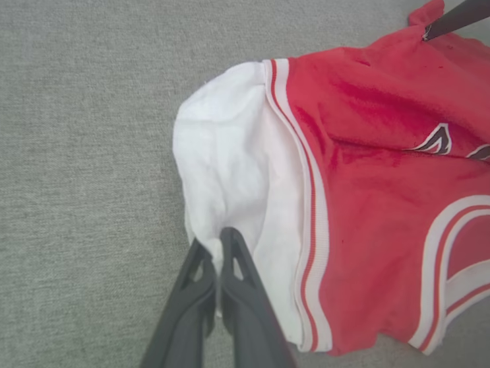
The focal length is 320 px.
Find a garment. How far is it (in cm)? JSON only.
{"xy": [345, 145], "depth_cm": 20.2}
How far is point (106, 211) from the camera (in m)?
0.157
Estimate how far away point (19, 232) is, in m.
0.144
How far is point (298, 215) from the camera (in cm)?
16.8
